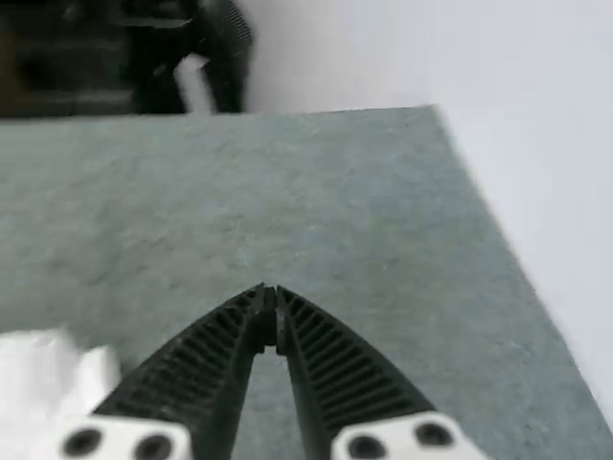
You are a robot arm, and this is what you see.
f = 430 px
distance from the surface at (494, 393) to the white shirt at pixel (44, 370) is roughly 347 millimetres
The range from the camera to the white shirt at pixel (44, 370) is 302 millimetres.
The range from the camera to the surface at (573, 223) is 367 millimetres.
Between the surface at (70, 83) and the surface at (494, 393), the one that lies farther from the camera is the surface at (70, 83).
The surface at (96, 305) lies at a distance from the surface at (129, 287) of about 26 millimetres.
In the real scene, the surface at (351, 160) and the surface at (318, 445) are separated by 375 millimetres, point to point.
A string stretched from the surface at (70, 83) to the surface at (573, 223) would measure 1269 millimetres.
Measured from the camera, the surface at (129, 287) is 342 millimetres away.
